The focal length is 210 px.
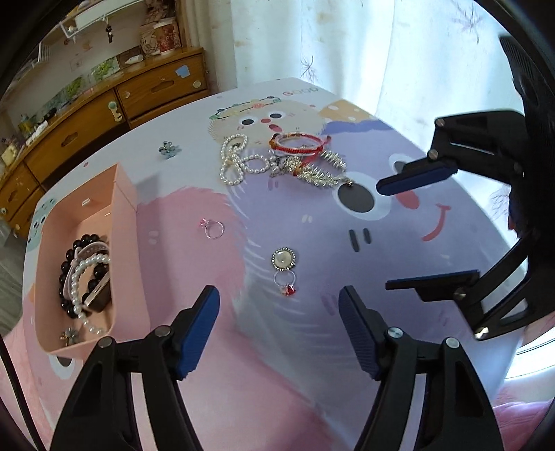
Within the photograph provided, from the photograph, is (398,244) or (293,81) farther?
(293,81)

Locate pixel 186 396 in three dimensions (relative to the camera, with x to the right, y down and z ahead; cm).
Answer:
(-6.6, 11.7, 11.2)

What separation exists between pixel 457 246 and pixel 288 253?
0.19 metres

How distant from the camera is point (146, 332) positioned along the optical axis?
132mm

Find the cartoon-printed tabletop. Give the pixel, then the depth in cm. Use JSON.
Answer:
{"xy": [399, 243], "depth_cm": 17.7}

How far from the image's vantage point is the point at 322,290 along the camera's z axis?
157 millimetres

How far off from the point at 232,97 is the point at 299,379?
43.6cm

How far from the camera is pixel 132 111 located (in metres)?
0.55

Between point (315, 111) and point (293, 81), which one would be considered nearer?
point (315, 111)

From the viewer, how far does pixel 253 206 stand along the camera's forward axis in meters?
0.20

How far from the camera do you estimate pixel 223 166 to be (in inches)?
8.73

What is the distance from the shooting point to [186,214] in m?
0.20

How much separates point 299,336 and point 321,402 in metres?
0.05

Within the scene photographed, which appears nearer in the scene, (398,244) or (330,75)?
(398,244)

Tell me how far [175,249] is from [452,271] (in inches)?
10.62

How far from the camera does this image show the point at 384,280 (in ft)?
0.52

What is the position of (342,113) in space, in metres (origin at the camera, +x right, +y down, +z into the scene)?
(0.112, -0.205, 0.305)

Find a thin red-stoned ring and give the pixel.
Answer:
[286,283]

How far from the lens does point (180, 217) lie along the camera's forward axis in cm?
19.3
